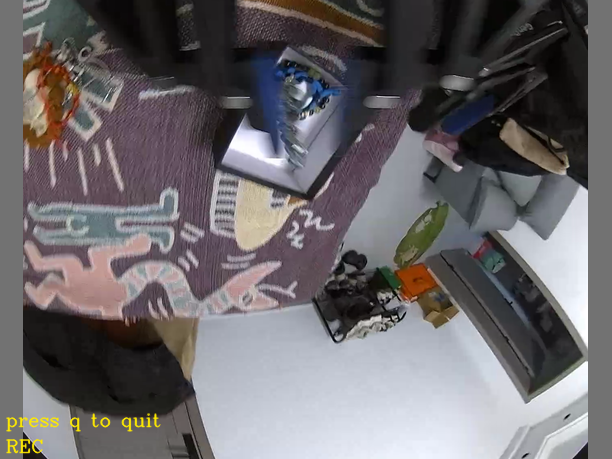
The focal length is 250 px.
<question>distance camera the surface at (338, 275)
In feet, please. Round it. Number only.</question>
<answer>6</answer>
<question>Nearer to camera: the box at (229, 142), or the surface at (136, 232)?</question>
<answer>box at (229, 142)</answer>
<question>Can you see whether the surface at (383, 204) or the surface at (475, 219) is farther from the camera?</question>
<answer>surface at (383, 204)</answer>
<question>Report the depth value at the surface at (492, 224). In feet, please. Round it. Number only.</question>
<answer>4</answer>
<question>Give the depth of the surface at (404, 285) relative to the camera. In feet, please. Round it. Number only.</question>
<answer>7</answer>
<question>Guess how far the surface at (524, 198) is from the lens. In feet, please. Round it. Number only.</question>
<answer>4</answer>
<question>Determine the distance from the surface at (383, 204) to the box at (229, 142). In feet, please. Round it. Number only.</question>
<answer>5</answer>
